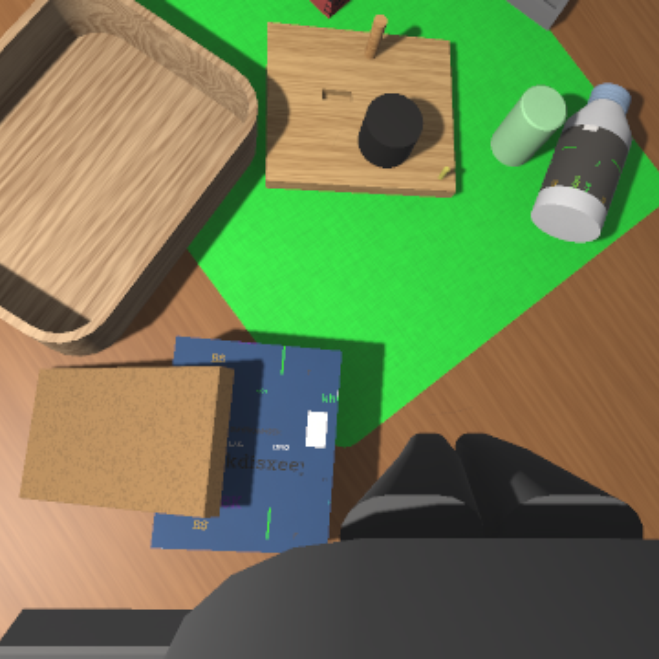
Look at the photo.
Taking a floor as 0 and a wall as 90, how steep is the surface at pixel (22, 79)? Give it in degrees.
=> 89
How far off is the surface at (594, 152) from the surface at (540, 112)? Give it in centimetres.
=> 5.0
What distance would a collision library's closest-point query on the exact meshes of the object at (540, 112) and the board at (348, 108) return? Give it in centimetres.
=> 3.3
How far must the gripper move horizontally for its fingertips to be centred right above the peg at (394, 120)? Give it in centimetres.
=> 23.5
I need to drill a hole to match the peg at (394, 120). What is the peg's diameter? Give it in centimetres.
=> 4.0
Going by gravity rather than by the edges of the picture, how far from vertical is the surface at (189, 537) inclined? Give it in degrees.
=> 90
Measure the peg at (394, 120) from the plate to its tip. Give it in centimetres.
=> 3.4
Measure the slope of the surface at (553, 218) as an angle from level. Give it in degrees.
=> 90
